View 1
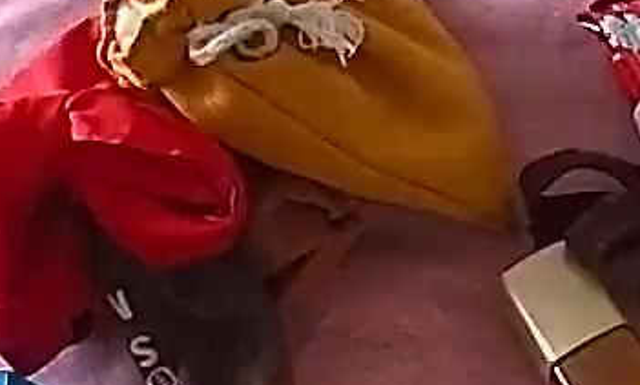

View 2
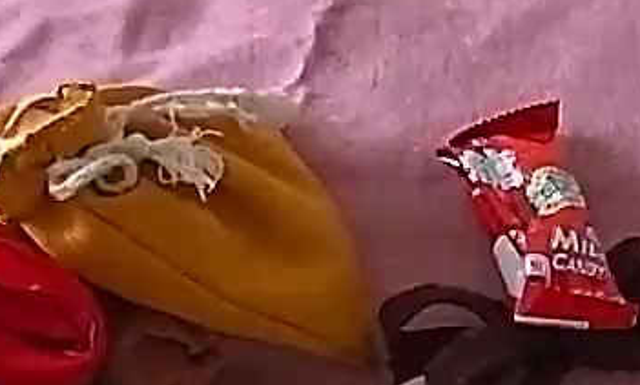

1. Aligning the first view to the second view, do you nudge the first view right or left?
Left.
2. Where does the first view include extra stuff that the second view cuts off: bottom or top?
Bottom.
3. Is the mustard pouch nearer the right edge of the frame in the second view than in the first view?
No.
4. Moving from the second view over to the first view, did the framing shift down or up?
Down.
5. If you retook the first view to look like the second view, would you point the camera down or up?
Up.
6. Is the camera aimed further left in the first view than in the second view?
Yes.
